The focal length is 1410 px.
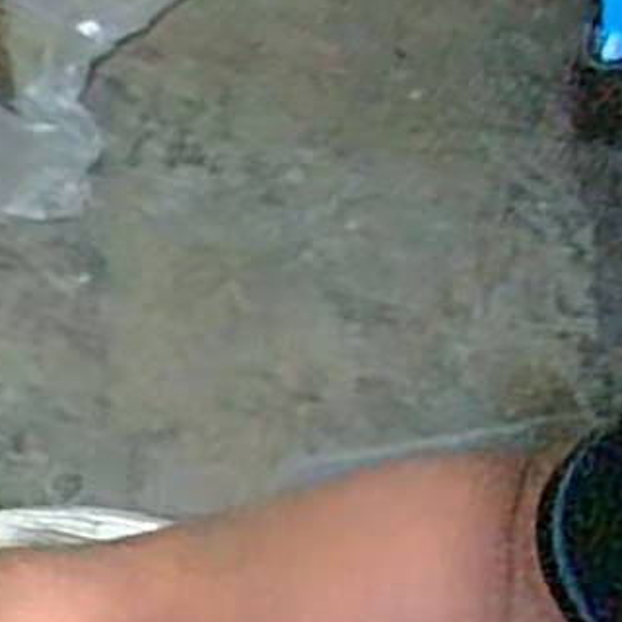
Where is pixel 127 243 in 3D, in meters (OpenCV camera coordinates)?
(-0.137, -0.050, 1.050)

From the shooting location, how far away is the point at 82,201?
106.1 cm

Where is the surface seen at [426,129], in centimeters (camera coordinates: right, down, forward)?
(9.1, -14.3, 110.8)

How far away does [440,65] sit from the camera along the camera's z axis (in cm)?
113.6

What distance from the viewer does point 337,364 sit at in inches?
38.85

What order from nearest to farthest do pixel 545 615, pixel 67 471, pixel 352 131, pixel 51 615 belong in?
1. pixel 51 615
2. pixel 545 615
3. pixel 67 471
4. pixel 352 131

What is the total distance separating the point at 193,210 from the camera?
1.064 meters

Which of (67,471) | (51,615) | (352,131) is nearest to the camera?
(51,615)

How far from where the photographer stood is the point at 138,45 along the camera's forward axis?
45.30 inches

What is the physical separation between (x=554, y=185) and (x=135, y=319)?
13.20 inches

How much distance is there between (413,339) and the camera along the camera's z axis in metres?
1.000

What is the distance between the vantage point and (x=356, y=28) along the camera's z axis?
1161mm

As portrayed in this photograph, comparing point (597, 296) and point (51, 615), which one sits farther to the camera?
point (597, 296)

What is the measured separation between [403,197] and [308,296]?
12.1cm

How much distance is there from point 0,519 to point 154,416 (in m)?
0.293

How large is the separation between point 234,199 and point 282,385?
17.4cm

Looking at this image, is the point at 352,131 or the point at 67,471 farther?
the point at 352,131

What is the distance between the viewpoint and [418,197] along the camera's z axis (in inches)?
42.31

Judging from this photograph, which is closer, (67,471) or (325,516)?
(325,516)

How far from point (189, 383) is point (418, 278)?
18.9cm

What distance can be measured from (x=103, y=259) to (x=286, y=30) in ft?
0.867

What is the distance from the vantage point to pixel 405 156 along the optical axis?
43.20 inches

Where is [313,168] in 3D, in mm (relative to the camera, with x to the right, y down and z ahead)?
(2, -111, 1087)
